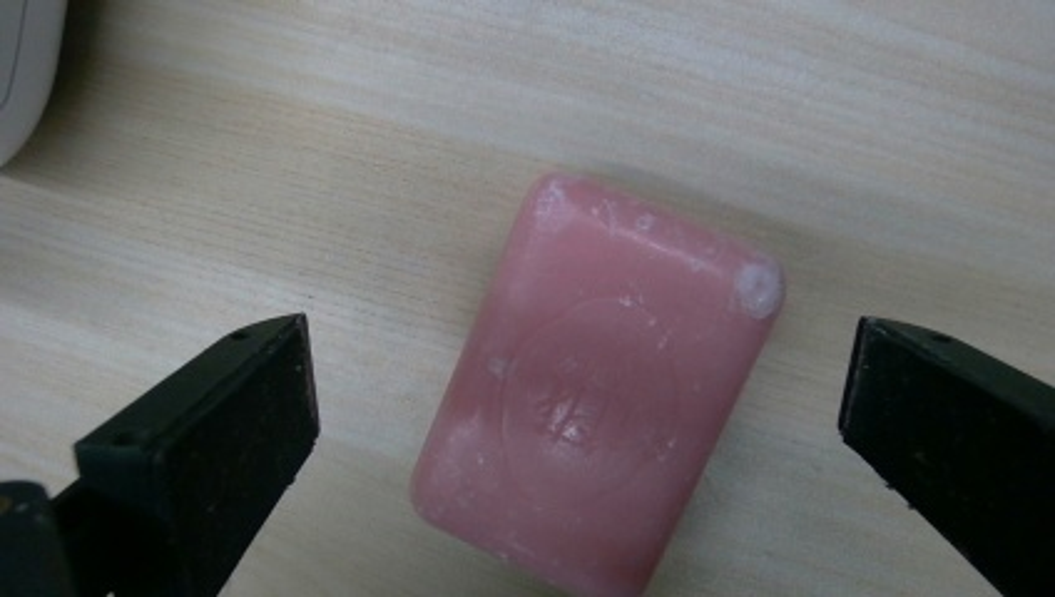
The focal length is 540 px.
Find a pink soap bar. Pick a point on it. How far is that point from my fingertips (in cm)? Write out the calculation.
Where the fingertips would meet: pixel (569, 329), depth: about 11.2 cm
Pink soap bar: pixel (628, 312), depth: about 9.9 cm
Forward = object depth - fingertip depth = 9.9 - 11.2 = -1.3 cm
Right of the fingertips: about 1.0 cm
Down from the fingertips: about -0.4 cm
Straight-line distance = sqrt(forward^2 + right^2 + down^2) = sqrt((-1.3)^2 + 1.0^2 + (-0.4)^2) = 1.7 cm
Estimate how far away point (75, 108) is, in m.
0.141
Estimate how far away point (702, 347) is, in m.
0.098
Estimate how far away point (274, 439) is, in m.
0.077
